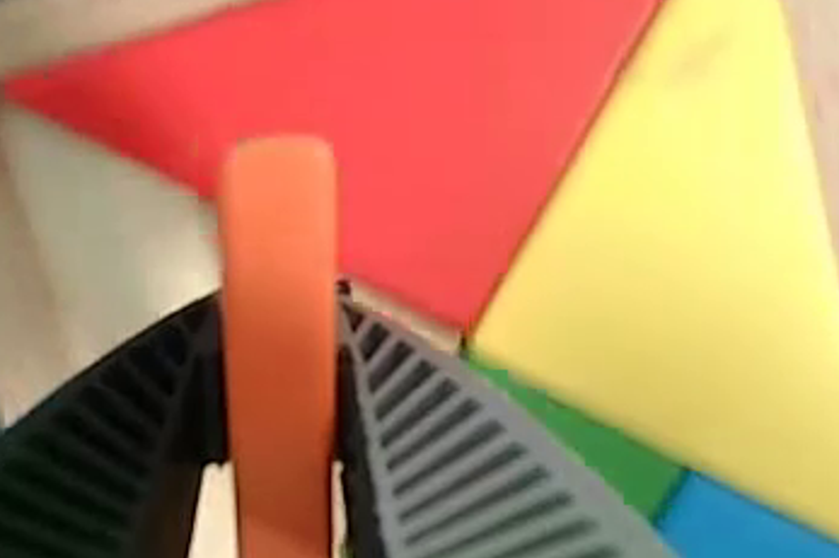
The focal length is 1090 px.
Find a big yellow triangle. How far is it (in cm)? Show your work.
Position in the image: (670, 303)
Edge pixels: (502, 284), (823, 215)
Apparent span = √((823 - 502)² + (284 - 215)²) = 328 px
Actual span ≈ 4.2 cm
Depth = focal length × actual span / apparent span = 1090 × 4.2 / 328 = 14.0 cm
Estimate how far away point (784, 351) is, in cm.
14.5
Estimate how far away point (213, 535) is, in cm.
15.8
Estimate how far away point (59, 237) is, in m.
0.150
